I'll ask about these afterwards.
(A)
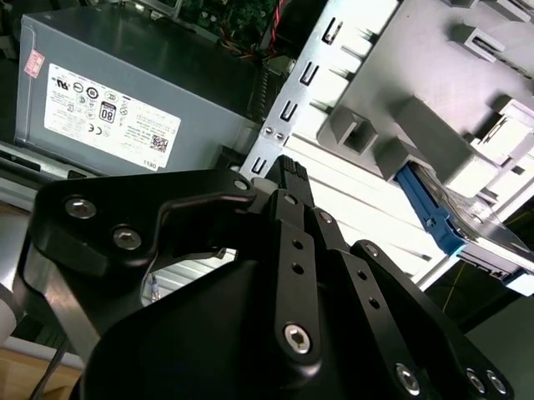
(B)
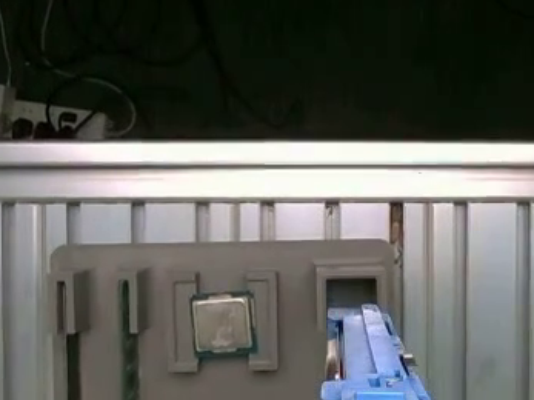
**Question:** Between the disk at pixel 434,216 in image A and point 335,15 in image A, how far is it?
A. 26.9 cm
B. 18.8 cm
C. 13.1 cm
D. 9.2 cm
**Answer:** B

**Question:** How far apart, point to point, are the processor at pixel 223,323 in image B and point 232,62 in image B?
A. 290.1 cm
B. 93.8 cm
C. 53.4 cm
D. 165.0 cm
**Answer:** B

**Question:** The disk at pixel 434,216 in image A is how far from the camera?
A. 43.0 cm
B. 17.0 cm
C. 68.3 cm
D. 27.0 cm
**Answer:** D

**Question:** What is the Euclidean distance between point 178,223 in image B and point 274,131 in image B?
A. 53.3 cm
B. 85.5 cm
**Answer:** B

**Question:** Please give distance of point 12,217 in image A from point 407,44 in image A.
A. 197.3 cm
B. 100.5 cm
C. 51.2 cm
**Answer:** C

